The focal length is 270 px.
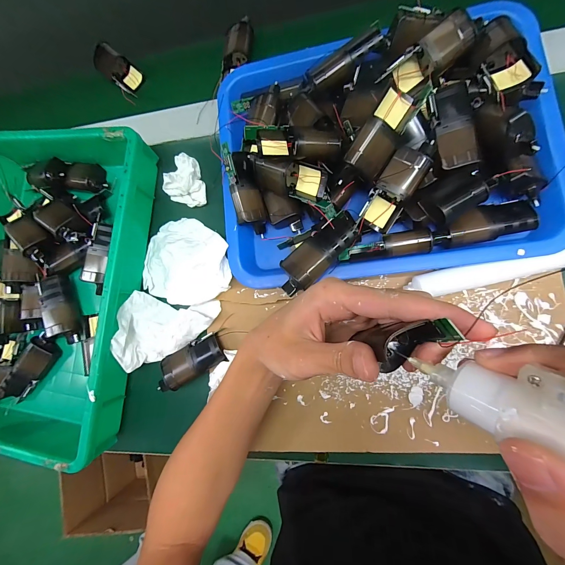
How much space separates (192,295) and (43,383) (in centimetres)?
25.7

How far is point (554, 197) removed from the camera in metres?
0.247

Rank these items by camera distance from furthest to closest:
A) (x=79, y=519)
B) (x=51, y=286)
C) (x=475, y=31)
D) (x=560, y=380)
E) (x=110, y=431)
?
(x=79, y=519), (x=51, y=286), (x=110, y=431), (x=475, y=31), (x=560, y=380)

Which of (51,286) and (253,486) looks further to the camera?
(253,486)

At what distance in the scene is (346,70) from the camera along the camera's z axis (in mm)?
280

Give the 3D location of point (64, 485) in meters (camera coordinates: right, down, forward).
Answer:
(-0.683, 0.637, 0.854)

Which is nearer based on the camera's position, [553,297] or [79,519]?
[553,297]

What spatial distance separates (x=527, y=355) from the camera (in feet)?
0.352

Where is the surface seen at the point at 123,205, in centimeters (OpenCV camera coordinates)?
(-17.3, -8.4, 29.7)

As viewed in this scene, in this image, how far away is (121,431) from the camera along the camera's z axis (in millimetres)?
333

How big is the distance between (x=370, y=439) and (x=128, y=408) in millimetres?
291

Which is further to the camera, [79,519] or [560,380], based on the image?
[79,519]

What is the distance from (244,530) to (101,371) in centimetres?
106.1

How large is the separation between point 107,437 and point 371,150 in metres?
0.412

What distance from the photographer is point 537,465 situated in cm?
8.3

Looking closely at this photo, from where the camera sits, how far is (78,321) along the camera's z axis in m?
0.354

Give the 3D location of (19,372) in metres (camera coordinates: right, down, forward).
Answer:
(-0.342, 0.117, 0.354)

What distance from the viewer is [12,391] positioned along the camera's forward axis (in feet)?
1.195

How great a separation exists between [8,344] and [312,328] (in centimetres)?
43.9

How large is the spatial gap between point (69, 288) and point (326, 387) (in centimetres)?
35.1

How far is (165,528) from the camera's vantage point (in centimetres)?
25.4

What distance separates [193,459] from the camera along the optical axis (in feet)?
0.862

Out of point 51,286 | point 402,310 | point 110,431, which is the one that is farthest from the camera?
point 51,286
